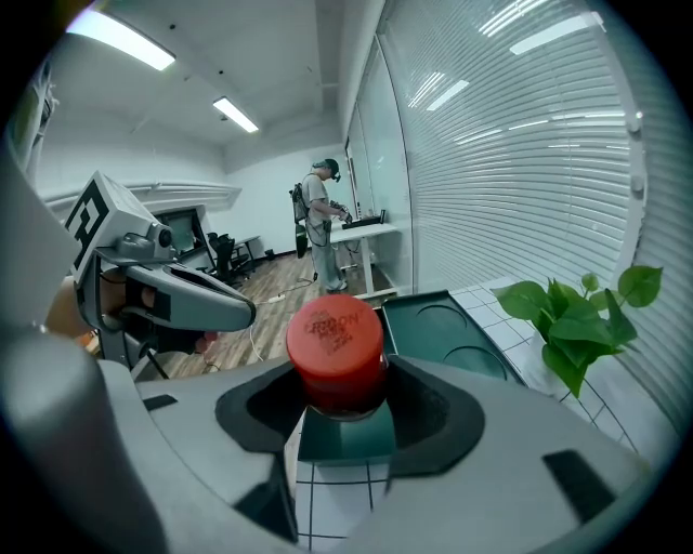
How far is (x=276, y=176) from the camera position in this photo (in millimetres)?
3398

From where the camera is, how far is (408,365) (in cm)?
8.2

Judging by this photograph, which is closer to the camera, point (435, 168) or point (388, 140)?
point (435, 168)

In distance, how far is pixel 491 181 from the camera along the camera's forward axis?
0.414 m

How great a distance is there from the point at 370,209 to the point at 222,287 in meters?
2.357

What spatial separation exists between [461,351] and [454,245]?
701mm

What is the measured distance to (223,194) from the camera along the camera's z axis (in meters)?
3.298

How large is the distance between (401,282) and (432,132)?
130.3cm

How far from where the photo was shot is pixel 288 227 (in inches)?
152.51

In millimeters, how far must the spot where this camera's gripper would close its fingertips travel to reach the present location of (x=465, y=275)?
803

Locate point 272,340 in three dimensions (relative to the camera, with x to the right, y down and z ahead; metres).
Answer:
(-0.761, 0.624, 1.460)

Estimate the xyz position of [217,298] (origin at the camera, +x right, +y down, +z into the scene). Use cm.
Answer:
(-9.9, 1.6, 10.2)

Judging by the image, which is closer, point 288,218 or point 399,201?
point 399,201

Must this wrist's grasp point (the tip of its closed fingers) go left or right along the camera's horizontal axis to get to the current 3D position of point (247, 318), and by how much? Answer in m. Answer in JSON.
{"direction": "left", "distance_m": 0.076}

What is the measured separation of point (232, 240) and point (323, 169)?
6.527ft

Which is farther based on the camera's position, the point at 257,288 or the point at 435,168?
the point at 257,288

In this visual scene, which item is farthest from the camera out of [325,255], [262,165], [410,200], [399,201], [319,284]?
[262,165]

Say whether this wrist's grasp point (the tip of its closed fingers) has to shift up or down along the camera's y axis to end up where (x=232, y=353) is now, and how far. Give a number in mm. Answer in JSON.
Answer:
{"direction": "down", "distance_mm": 700}

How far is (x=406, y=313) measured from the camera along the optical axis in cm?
28.2

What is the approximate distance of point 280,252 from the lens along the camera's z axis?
4106 mm

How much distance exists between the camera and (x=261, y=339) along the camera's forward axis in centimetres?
148.3

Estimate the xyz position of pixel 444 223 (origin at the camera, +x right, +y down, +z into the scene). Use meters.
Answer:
(0.490, -0.278, 0.762)

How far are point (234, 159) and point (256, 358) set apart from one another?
459.9cm

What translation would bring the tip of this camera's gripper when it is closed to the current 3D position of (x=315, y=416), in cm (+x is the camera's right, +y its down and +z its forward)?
(-3.7, 12.3, 6.2)

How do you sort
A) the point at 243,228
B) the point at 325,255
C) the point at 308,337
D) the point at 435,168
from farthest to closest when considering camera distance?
the point at 243,228, the point at 325,255, the point at 435,168, the point at 308,337

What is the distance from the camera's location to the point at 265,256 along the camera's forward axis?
4.109 metres

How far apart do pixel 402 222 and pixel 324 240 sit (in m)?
0.922
